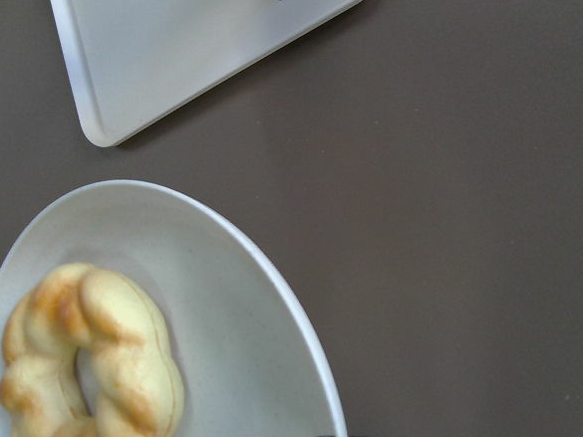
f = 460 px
[request] Which one's nearer, the spot at pixel (148, 145) or the spot at pixel (509, 167)?
[reply] The spot at pixel (509, 167).
[request] Which one's nearer, the spot at pixel (30, 63) or the spot at pixel (497, 282)?
[reply] The spot at pixel (497, 282).
[request] Depth estimate for the spot at pixel (469, 388), please. Measure in centimetres. No need to be exact.
[reply] 27 cm.
[request] Give me the depth of the spot at pixel (353, 23). Measure in centimetres. No need to be exact.
[reply] 30 cm.
[request] Kindly provide the distance between the spot at pixel (353, 23) and the spot at pixel (148, 145). Measure in centimetres. No need to be exact.
[reply] 20 cm.
[request] What's the distance from my viewpoint to the spot at pixel (463, 390)? Measure in centimetres. No need to be exact.
[reply] 27 cm.
